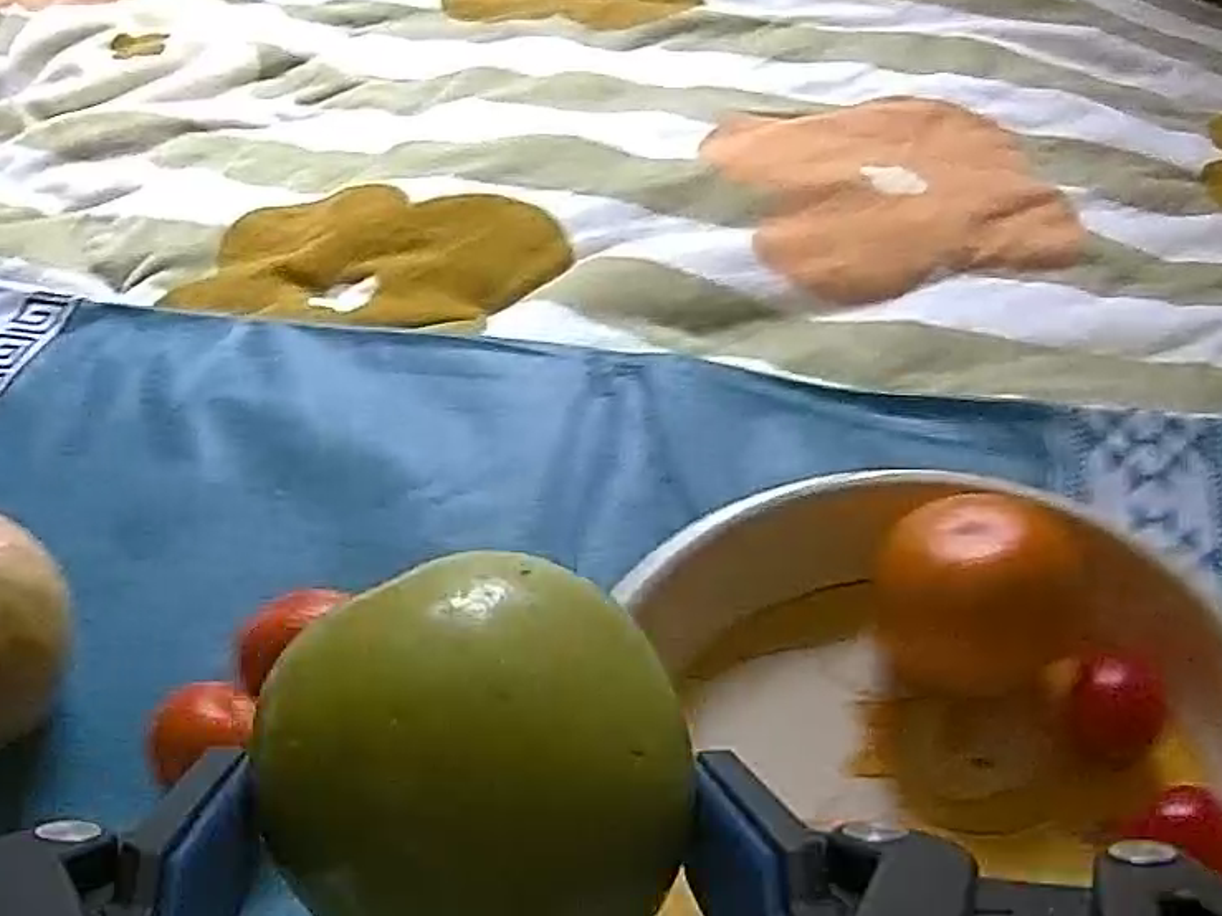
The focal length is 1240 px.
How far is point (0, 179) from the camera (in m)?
1.02
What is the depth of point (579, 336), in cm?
76.4
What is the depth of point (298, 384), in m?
0.46
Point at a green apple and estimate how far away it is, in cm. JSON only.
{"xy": [467, 753], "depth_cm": 11.7}
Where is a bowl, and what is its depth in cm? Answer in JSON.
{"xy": [761, 581], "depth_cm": 34.7}
